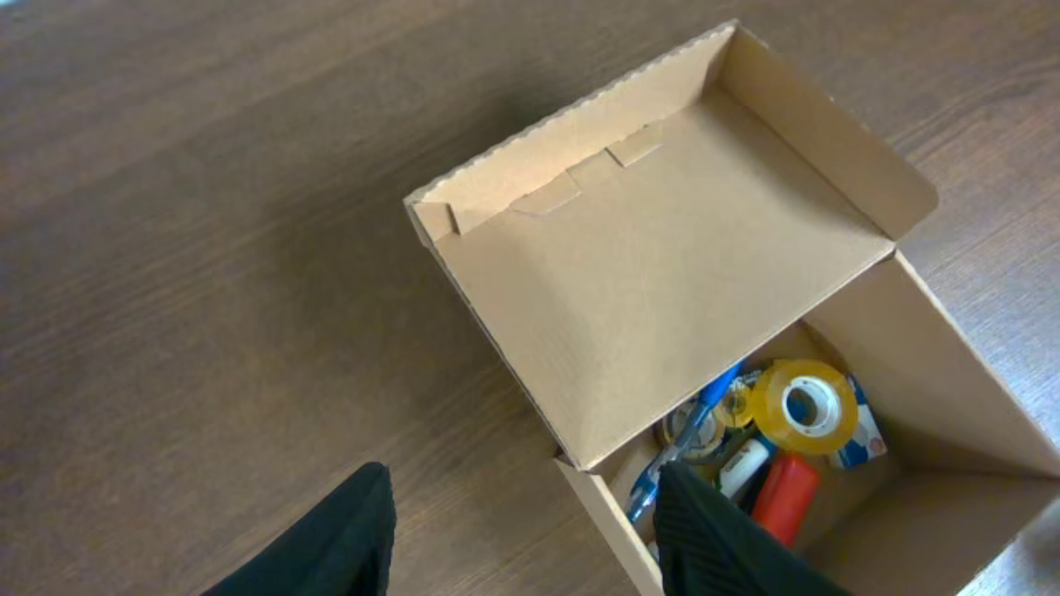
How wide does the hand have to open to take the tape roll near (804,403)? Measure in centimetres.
Approx. 6.0 cm.
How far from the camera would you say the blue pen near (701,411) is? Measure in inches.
Approx. 12.3 in.
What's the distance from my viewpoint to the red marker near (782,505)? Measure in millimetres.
Approx. 295 mm.
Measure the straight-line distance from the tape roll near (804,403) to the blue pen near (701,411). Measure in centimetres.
Approx. 6.5 cm.
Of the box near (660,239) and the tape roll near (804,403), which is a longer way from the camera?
The tape roll.
